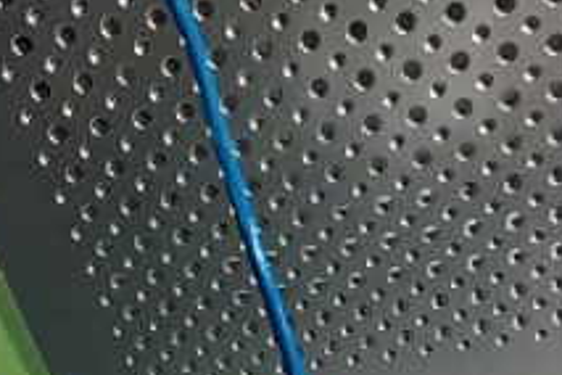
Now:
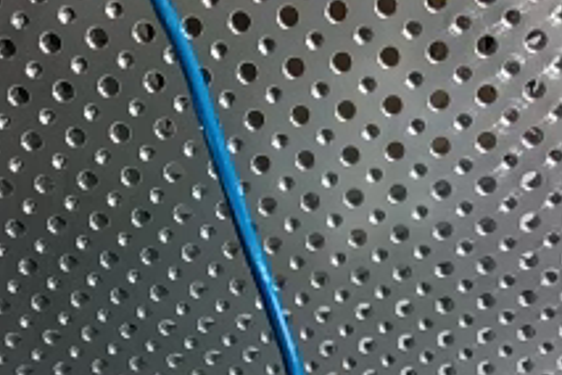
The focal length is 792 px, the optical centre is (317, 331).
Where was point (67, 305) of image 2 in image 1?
[157, 207]
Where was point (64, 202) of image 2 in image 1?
[149, 93]
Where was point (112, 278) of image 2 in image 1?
[201, 174]
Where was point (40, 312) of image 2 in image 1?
[131, 217]
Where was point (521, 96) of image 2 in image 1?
out of view
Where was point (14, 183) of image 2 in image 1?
[95, 77]
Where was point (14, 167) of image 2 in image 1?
[95, 59]
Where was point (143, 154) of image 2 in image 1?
[229, 33]
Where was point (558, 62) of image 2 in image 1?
out of view
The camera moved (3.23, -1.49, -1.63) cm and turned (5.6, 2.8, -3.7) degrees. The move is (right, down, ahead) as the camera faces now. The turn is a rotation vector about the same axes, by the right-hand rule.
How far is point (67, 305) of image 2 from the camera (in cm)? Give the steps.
Same point in image 1: (157, 207)
Lens distortion: small
Corrected for the turn = (157, 207) rotated by (-5.6, -2.8, 3.7) degrees = (124, 273)
Parallax in x = 124 − 67 = 57 px
Pixels from centre = 124 − 317 = -193 px
Depth = (focal length × move right − pixels from centre × move ahead) ÷ parallax = (792 × 3.23 − (-193) × (-1.63)) ÷ 57 = (2558.16 − 314.59) ÷ 57 = 2243.57 ÷ 57 = 39.4 cm
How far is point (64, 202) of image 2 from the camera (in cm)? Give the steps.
Same point in image 1: (149, 93)
Lens distortion: small
Corrected for the turn = (149, 93) rotated by (-5.6, -2.8, 3.7) degrees = (126, 162)
Parallax in x = 126 − 64 = 62 px
Pixels from centre = 126 − 317 = -191 px
Depth = (focal length × move right − pixels from centre × move ahead) ÷ parallax = (792 × 3.23 − (-191) × (-1.63)) ÷ 62 = (2558.16 − 311.33) ÷ 62 = 2246.83 ÷ 62 = 36.2 cm
